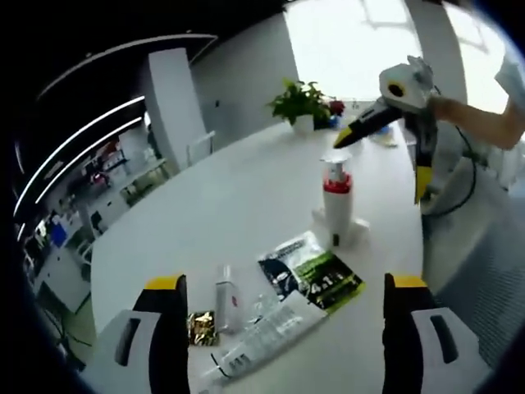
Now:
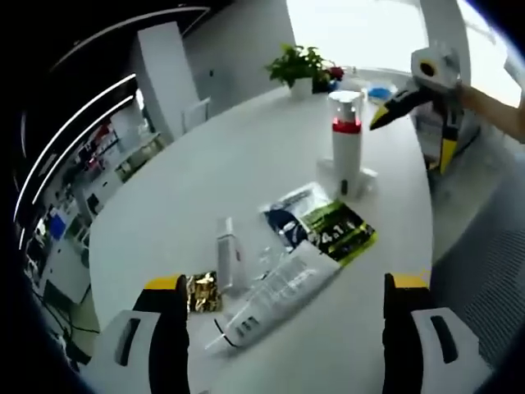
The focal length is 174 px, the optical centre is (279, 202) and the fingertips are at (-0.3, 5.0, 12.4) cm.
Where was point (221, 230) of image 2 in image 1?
[219, 276]
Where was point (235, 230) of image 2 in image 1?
[232, 277]
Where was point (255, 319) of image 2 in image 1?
[246, 357]
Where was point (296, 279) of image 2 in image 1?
[284, 326]
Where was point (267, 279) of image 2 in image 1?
[259, 323]
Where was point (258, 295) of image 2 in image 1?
[251, 337]
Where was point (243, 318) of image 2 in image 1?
[236, 355]
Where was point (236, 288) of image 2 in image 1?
[231, 329]
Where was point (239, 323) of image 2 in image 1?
[232, 359]
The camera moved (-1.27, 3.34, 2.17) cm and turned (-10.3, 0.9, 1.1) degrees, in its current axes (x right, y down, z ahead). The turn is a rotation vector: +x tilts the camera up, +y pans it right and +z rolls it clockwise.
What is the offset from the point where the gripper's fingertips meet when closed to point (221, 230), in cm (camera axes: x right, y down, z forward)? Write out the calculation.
Match in image 1: (219, 276)
Lens distortion: too large to triangulate
Depth: about 25.2 cm
Right of the camera: about -8.9 cm
Down from the camera: about 4.3 cm
Offset = (right, down, depth) - fingertips = (-8.9, 4.3, 25.2) - (-0.3, 5.0, 12.4) = (-8.6, -0.7, 12.8) cm
Between the fingers? no
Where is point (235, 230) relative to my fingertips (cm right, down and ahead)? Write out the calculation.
Match in image 1: (232, 277)
Lens distortion: too large to triangulate
Depth: about 27.9 cm
Right of the camera: about -7.4 cm
Down from the camera: about 4.6 cm
Offset = (right, down, depth) - fingertips = (-7.4, 4.6, 27.9) - (-0.3, 5.0, 12.4) = (-7.1, -0.4, 15.5) cm
Between the fingers? no
